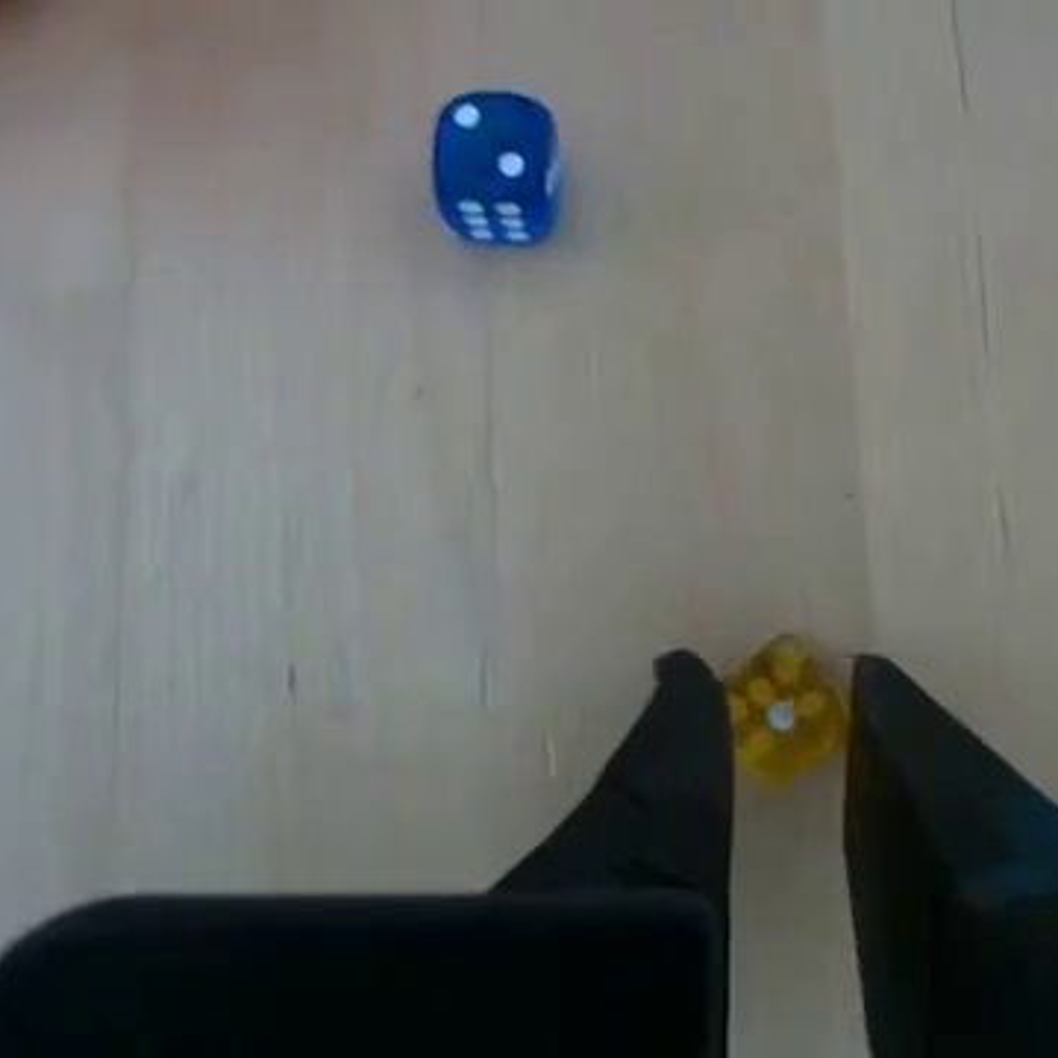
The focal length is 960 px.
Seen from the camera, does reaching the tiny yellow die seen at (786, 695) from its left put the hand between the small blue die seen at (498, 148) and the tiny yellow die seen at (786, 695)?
Yes
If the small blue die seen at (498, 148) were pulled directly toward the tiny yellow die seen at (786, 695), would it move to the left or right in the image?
Right
